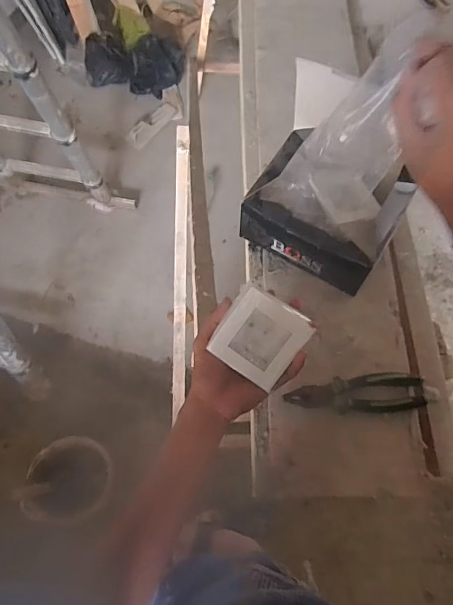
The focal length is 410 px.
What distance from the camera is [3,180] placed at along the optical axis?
5.887 ft

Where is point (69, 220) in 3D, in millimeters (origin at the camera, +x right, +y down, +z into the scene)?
(-696, -364, 1832)

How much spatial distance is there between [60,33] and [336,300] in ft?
7.605

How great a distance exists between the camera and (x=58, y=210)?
183.2cm

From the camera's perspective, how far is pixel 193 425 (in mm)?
451

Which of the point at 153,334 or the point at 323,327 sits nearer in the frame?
the point at 323,327

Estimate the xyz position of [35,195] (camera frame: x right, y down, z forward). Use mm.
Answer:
(-865, -482, 1874)

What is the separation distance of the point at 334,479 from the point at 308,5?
0.929 metres

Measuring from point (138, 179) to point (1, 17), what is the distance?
3.119ft

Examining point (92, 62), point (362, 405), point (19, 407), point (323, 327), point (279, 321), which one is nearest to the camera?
point (279, 321)

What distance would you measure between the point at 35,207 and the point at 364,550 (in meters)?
1.876

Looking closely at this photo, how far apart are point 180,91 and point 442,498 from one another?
213.1 cm

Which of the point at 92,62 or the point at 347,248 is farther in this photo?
the point at 92,62

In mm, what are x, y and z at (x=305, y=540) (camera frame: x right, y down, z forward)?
(269, 808, 1407)

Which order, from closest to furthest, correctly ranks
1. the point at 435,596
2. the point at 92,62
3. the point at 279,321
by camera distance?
the point at 279,321
the point at 435,596
the point at 92,62

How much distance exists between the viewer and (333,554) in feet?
4.606

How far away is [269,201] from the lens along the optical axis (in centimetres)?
62.5

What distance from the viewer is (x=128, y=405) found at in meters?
1.589

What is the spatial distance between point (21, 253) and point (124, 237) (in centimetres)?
43.6

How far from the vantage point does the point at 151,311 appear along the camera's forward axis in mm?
1760

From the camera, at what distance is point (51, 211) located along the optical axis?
182.8 cm

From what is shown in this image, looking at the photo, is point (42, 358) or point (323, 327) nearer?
point (323, 327)

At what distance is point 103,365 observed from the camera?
1591 millimetres
